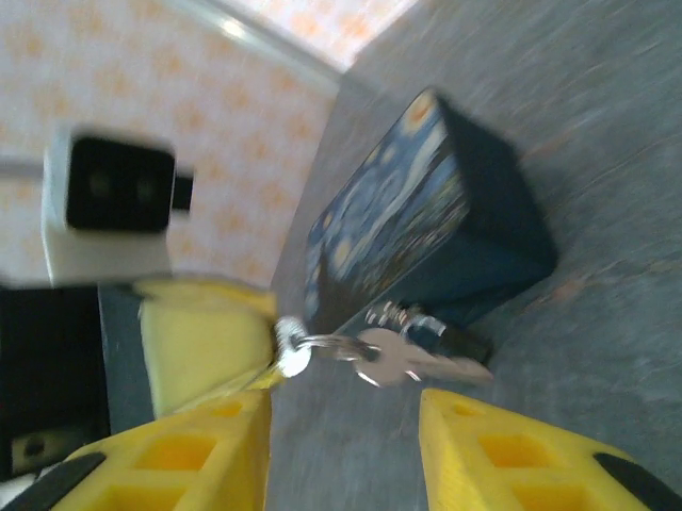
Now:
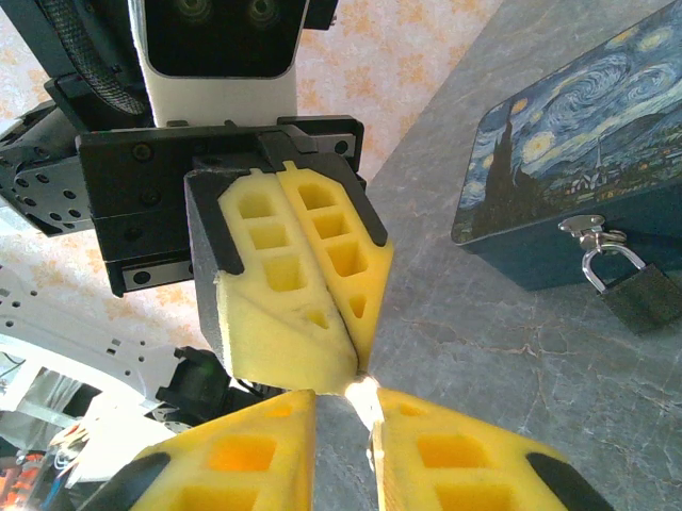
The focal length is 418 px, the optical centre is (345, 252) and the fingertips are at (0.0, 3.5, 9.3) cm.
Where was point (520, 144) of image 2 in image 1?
[332, 254]
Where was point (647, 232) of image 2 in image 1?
[431, 300]
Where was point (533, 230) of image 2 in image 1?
[353, 326]
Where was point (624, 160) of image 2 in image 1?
[388, 253]
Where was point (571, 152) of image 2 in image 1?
[360, 253]
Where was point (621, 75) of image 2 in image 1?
[376, 185]
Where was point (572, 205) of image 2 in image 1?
[367, 299]
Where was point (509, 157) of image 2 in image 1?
[327, 267]
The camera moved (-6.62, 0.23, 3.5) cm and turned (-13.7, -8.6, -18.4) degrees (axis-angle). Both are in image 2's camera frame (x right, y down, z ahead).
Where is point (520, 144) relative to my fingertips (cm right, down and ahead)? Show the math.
In image 1: (332, 254)
Lens distortion: small
With the camera's turn undone = (332, 254) rotated by (13.7, 8.6, 18.4) degrees = (411, 159)
Disparity in x = 411 − 520 = -109 px
Pixels from centre = 411 − 345 = 66 px
Depth = (focal length × move right − pixels from centre × move ahead) / disparity = (418 × (-6.62) − 66 × 3.5) / (-109) = (-2767.16 − 231) / (-109) = -2998.16 / (-109) = 27.5 cm
Right of the camera = (x − centre x) × depth / focal length = (520 − 345) × 27.5 / 418 = 11.5 cm
Down from the camera = (y − centre y) × depth / focal length = (144 − 252) × 27.5 / 418 = -7.1 cm
From the fingertips = (right, down, depth) − fingertips = (11.5, -7.1, 27.5) − (0.0, 3.5, 9.3) = (11.5, -10.6, 18.2) cm
Would closing now pinch that exact spot? no
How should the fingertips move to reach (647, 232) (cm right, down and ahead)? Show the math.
In image 1: (431, 300)
Lens distortion: small
With the camera's turn undone = (431, 300) rotated by (13.7, 8.6, 18.4) degrees = (493, 237)
Disparity in x = 493 − 647 = -154 px
Pixels from centre = 493 − 345 = 148 px
Depth = (focal length × move right − pixels from centre × move ahead) / disparity = (418 × (-6.62) − 148 × 3.5) / (-154) = (-2767.16 − 518) / (-154) = -3285.16 / (-154) = 21.3 cm
Right of the camera ≈ 15.6 cm
Down from the camera ≈ -1.0 cm
From the fingertips = (right, down, depth) − fingertips = (15.6, -1.0, 21.3) − (0.0, 3.5, 9.3) = (15.6, -4.5, 12.0) cm
Would closing now pinch that exact spot? no
